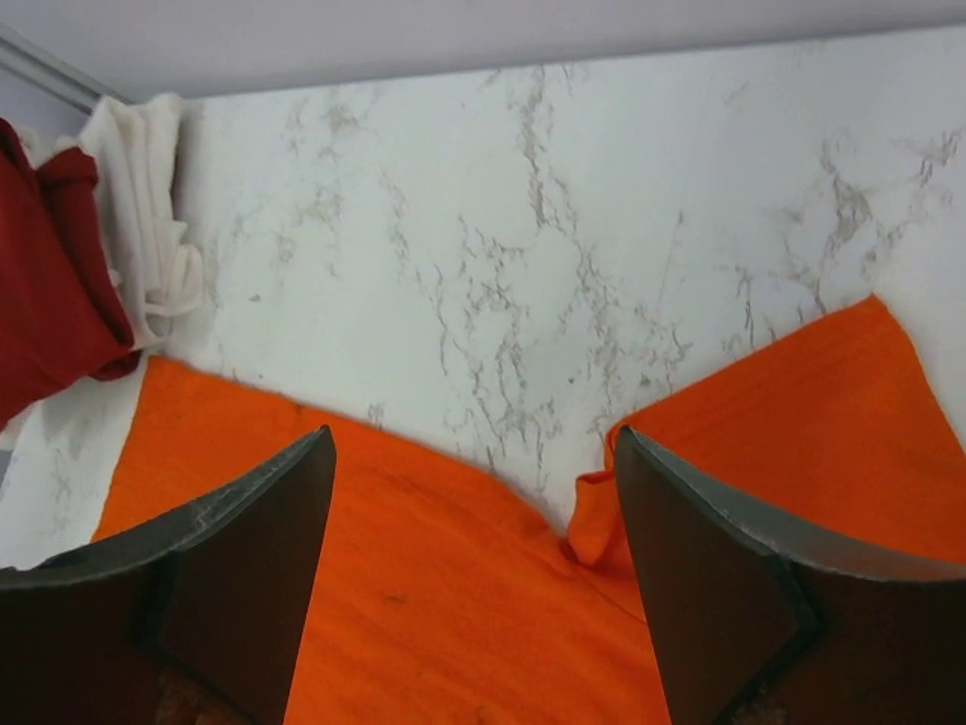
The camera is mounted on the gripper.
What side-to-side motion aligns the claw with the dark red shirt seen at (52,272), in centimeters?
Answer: left: 29.0
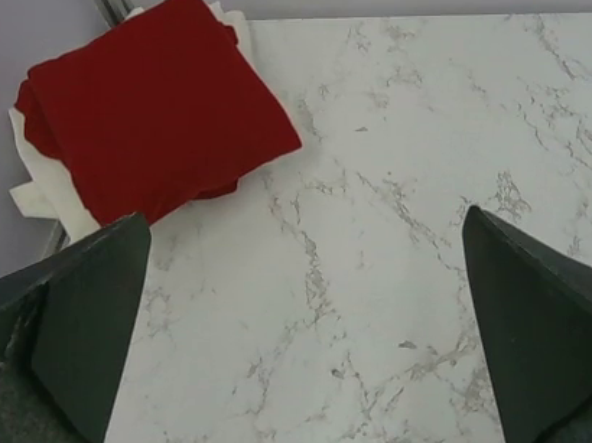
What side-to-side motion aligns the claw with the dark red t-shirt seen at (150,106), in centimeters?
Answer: left: 14.2
